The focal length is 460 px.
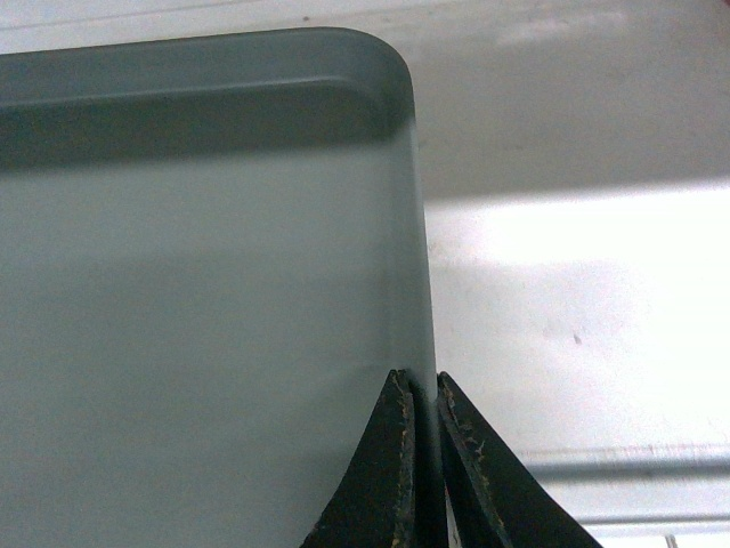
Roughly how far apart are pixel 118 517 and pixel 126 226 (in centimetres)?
7.8

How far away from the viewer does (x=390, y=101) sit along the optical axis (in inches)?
5.73

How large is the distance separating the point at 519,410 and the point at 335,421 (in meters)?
0.11

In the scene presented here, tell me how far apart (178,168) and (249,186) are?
26mm

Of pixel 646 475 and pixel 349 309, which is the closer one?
pixel 349 309

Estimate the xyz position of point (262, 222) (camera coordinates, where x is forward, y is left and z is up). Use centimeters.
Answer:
(13.0, 3.2, 1.7)

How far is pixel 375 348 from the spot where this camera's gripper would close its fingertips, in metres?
0.02

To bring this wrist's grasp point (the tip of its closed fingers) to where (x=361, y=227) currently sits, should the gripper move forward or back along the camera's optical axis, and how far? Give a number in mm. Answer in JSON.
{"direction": "forward", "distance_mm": 28}

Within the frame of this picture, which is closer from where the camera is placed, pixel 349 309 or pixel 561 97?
pixel 349 309

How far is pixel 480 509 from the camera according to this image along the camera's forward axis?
0.211 ft

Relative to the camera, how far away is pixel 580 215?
9.57 inches

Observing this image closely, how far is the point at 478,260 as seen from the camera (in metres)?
0.23

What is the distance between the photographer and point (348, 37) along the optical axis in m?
0.14

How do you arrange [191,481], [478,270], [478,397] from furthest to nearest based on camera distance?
[478,270] > [478,397] > [191,481]

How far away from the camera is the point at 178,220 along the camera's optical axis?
0.13m

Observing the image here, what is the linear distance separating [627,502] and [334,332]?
5.82 inches

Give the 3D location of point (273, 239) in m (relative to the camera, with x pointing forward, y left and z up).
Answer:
(0.127, 0.028, 0.012)

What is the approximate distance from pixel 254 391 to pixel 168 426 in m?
0.02

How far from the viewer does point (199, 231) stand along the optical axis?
0.427 ft

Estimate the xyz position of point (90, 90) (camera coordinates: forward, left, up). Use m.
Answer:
(0.160, 0.100, 0.068)

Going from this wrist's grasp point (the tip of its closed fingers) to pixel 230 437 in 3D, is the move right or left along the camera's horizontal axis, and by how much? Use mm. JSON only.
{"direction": "left", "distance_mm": 41}

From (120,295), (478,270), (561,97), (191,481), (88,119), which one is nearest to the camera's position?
(191,481)

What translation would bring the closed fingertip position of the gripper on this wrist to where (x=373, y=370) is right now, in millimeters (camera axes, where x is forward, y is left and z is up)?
(10, 9, 1)

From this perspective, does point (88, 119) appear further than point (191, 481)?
Yes

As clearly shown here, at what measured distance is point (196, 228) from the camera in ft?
0.43

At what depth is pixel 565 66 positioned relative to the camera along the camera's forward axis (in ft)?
1.05

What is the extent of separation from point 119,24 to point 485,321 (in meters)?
0.40
